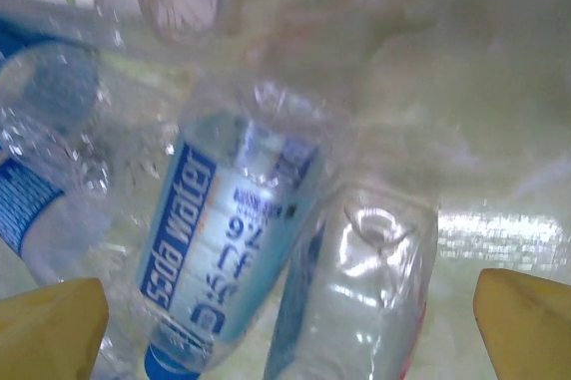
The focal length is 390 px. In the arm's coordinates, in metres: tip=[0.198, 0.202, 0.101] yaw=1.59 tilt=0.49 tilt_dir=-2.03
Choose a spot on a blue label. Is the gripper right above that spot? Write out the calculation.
Blue label: at (14, 195)
Spot straight below the gripper: (373, 183)
Error right in the image ≈ -0.167 m
Error up in the image ≈ -0.008 m
Image right, in the arm's axes = (cos(yaw), sin(yaw)) = (cos(1.59), sin(1.59)) = (-0.019, 1.000)
Image up, in the arm's axes = (-sin(yaw), cos(yaw)) = (-1.000, -0.019)
Move = error right · image right + error up · image up = -0.167 · (-0.019, 1.000) + (-0.008) · (-1.000, -0.019) = (0.011, -0.167) m
Target = tip + move = (0.198, 0.202) + (0.011, -0.167) = (0.209, 0.035) m
Length of the move = √(0.011² + (-0.167)²) = 0.167 m
Lined up (within 0.02 m)? 0.167 ≥ 0.02, so no
